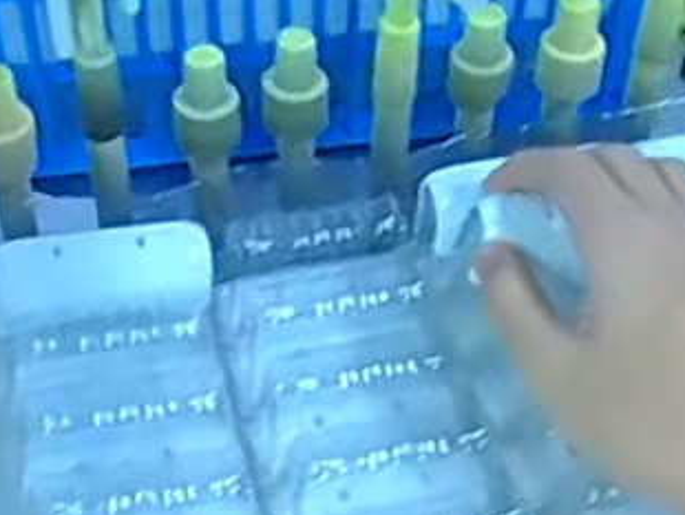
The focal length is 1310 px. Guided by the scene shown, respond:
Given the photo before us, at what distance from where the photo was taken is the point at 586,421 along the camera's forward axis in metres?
0.395

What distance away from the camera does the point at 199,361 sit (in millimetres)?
468

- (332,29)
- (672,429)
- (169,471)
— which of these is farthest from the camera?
(332,29)

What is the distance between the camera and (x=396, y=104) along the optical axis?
52.2 cm

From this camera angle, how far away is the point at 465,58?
51.8 cm

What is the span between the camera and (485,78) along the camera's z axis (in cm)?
51.7

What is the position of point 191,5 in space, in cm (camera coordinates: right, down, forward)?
(-7.9, -13.1, 67.6)

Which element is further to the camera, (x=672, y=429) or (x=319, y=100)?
(x=319, y=100)

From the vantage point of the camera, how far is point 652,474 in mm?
382

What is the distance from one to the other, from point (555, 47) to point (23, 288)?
0.757 ft

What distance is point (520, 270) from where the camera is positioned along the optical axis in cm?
42.4

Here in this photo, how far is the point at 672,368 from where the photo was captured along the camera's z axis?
1.250 feet

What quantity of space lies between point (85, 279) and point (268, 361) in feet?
0.231

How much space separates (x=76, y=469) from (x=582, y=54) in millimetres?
253

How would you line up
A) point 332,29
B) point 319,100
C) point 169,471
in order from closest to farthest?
1. point 169,471
2. point 319,100
3. point 332,29

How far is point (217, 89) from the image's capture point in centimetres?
49.4

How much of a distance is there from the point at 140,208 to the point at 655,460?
246 mm

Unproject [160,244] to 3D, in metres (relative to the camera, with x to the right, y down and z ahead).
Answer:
(-0.065, -0.005, 0.464)

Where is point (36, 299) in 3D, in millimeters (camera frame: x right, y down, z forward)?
(-104, 14, 448)

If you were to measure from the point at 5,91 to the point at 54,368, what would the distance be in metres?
0.103

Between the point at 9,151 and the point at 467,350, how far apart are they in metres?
0.188
